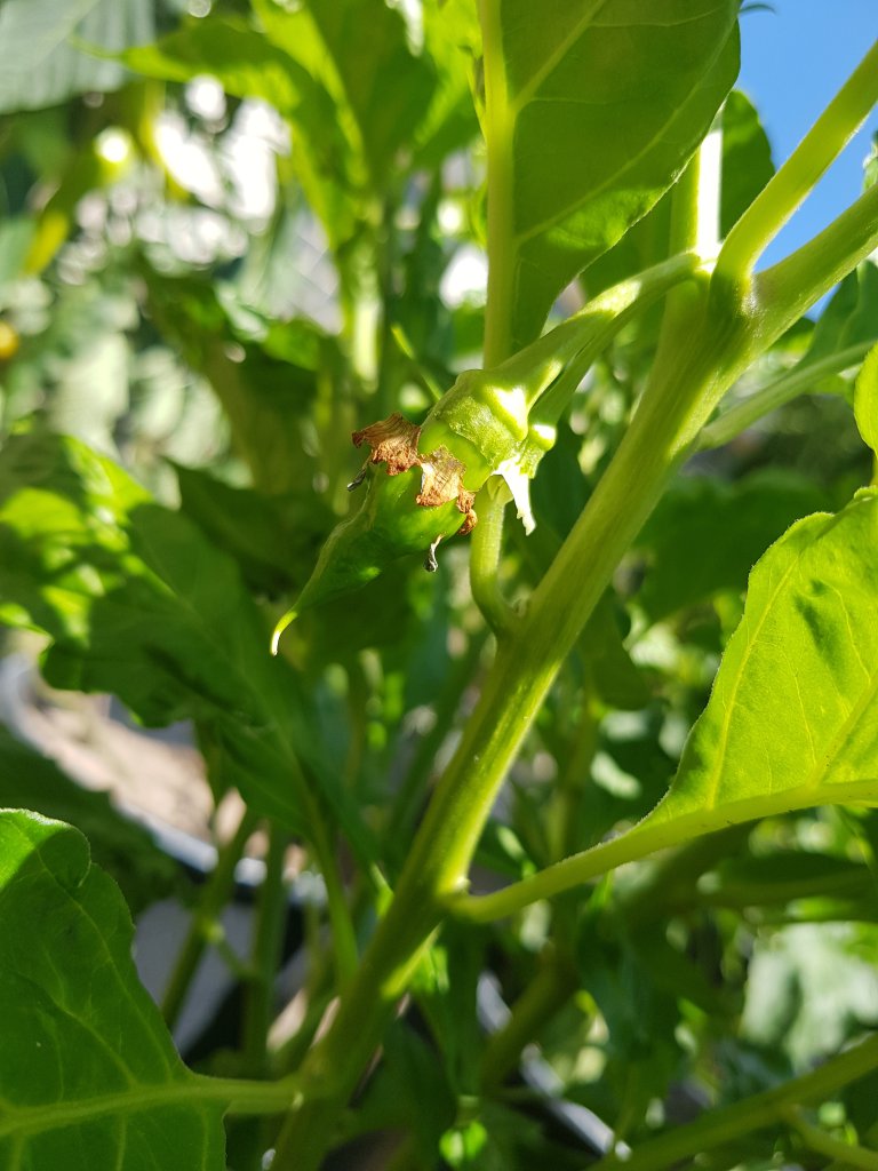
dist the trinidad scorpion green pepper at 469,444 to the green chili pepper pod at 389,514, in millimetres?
Roughly 9 mm in a straight line.
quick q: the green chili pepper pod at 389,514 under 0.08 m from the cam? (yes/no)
No.
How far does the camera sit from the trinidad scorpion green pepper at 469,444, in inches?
Roughly 4.9 in.
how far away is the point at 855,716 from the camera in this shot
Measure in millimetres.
Estimated at 136 mm.
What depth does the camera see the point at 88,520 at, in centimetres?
Its depth is about 17.2 cm.
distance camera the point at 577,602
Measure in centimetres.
Roughly 14.6 cm.
